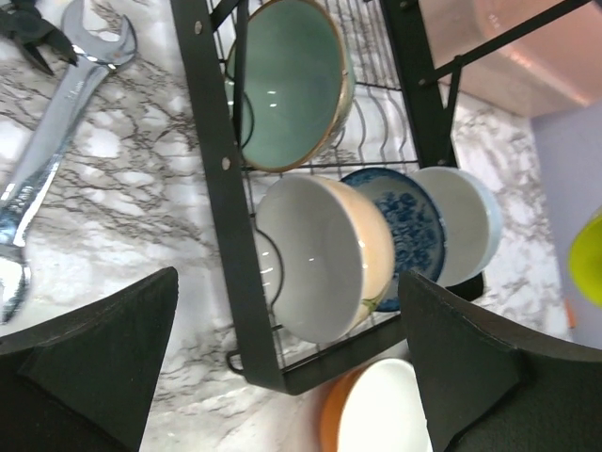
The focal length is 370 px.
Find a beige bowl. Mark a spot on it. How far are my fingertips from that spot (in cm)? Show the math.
Where the fingertips would meet: pixel (287, 277), depth ≈ 14.9 cm
Beige bowl: pixel (324, 259), depth ≈ 28.0 cm
Ahead = object depth - fingertip depth = 28.0 - 14.9 = 13.1 cm
Right of the fingertips ≈ 2.2 cm
Down from the fingertips ≈ 0.3 cm
Distance = sqrt(ahead^2 + right^2 + down^2) = sqrt(13.1^2 + 2.2^2 + 0.3^2) = 13.3 cm
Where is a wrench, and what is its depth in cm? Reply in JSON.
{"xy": [56, 123], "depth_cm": 23.3}
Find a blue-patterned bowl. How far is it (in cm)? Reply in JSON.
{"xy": [404, 231], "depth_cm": 32.8}
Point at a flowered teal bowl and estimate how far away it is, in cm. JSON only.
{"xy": [287, 85], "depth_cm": 28.8}
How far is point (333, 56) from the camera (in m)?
0.24
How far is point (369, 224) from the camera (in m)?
0.23
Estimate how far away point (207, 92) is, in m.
0.26
